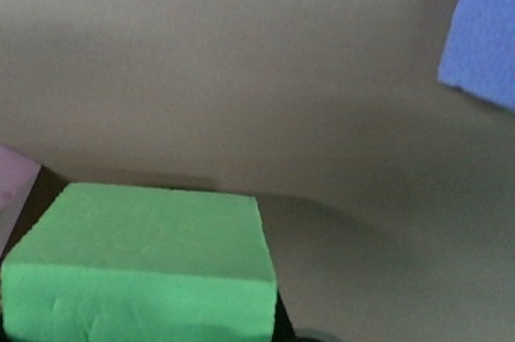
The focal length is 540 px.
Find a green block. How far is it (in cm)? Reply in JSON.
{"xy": [137, 288], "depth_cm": 11.4}
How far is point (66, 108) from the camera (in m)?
0.198
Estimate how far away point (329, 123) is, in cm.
19.7
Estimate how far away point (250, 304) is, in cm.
11.4
